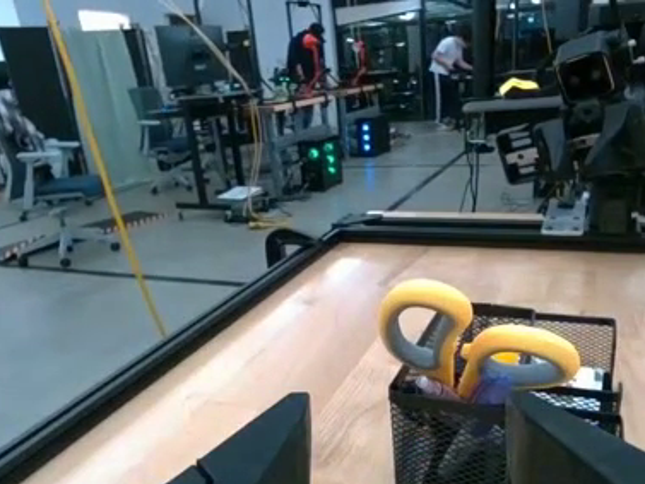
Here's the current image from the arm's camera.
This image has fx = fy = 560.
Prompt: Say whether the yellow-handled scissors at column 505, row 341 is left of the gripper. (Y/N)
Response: N.

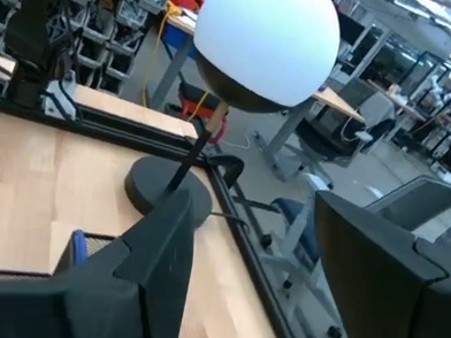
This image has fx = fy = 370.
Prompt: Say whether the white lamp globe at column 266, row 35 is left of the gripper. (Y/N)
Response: N.

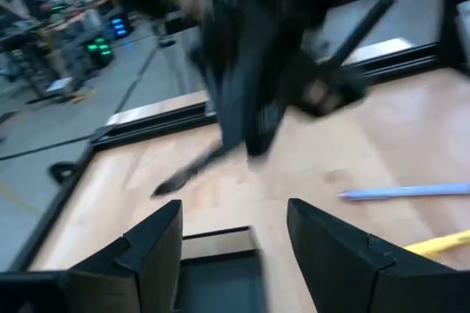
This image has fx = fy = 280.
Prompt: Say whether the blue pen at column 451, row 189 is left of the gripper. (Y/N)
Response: N.

